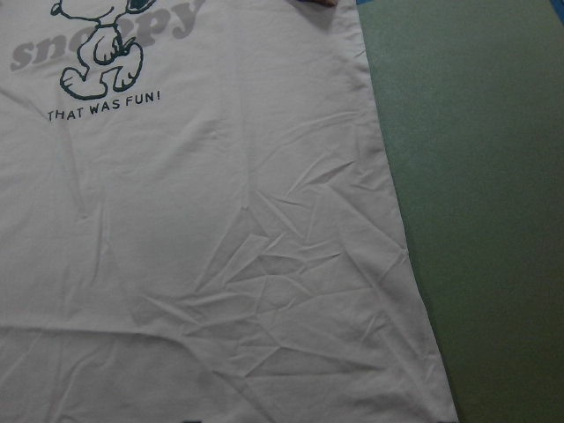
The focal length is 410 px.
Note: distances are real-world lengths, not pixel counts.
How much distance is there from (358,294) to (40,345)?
24.4cm

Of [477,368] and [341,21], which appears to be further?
[341,21]

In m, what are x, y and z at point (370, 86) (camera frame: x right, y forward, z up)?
(0.073, 0.339, 0.103)

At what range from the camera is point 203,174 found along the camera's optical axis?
1.106 feet

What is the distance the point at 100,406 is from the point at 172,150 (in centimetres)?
20.4

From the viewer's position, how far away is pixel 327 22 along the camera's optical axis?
370 millimetres

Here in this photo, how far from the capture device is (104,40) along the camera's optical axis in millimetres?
405

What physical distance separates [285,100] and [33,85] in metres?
0.26

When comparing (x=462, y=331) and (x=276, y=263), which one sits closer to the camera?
(x=462, y=331)

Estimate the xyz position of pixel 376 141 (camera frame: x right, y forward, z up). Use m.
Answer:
(0.074, 0.322, 0.054)

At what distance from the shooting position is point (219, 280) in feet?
1.00

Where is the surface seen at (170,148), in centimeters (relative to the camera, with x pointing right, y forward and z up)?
(-9.7, 35.0, 5.3)

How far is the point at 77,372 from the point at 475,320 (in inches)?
11.15

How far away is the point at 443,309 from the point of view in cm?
27.4

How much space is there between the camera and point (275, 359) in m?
0.28

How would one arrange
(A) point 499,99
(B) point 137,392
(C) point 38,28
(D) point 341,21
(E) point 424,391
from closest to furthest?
(E) point 424,391 → (B) point 137,392 → (A) point 499,99 → (D) point 341,21 → (C) point 38,28

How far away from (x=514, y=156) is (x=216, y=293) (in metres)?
0.24

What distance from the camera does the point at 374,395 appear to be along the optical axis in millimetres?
263

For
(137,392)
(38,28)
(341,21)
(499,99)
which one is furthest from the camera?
(38,28)

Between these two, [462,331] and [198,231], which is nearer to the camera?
[462,331]

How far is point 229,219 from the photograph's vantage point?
1.051 feet

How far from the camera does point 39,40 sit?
1.383ft

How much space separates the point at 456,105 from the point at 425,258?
128 mm
